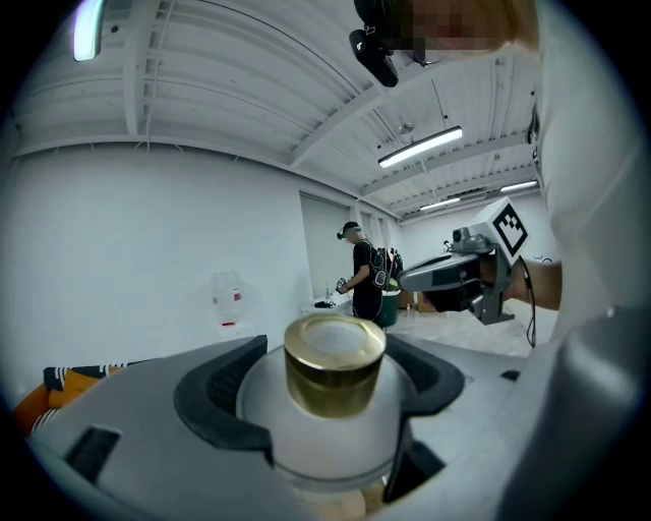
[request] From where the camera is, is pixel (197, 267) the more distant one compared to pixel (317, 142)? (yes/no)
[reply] No
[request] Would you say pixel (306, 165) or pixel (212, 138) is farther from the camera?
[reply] Pixel (306, 165)
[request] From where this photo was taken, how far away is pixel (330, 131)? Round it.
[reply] 145 cm
